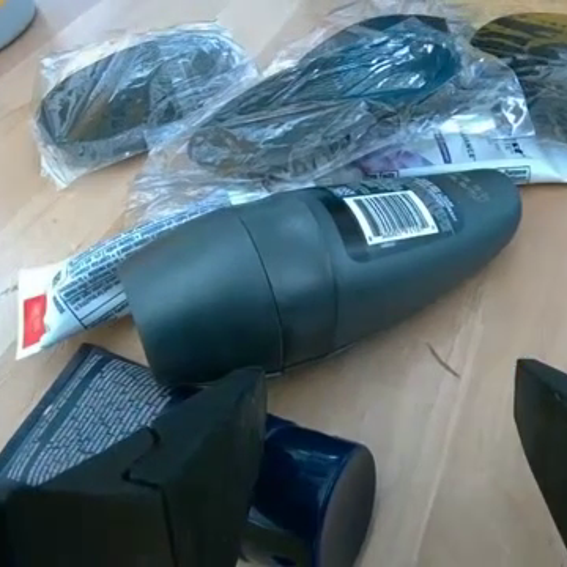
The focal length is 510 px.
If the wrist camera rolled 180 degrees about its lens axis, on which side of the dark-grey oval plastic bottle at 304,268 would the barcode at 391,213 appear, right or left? left
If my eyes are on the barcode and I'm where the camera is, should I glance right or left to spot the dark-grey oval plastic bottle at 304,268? left
